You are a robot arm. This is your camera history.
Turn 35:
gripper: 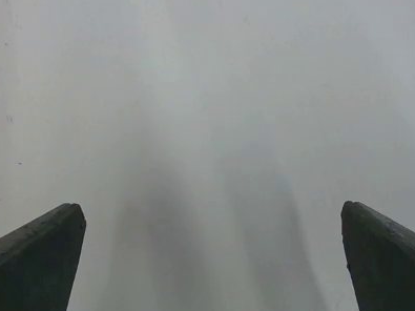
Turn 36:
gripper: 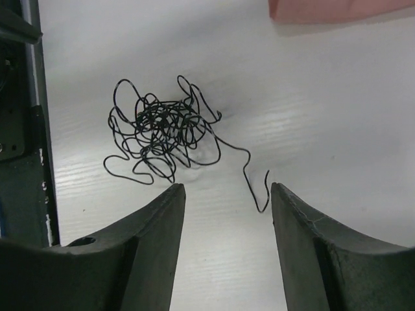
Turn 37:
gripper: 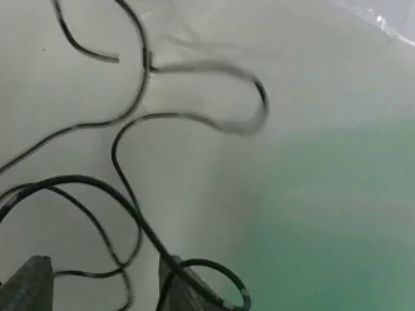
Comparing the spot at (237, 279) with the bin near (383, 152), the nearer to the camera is the bin near (383, 152).
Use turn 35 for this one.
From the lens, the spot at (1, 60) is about 20.9 cm away.
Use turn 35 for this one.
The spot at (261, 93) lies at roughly 21.6 cm from the camera.
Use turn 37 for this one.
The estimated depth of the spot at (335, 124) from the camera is 14.5 cm.
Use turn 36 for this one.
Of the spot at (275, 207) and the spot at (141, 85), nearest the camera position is the spot at (275, 207).
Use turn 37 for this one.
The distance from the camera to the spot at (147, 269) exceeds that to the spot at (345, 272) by 3.3 cm.
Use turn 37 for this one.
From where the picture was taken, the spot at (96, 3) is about 15.8 cm away.
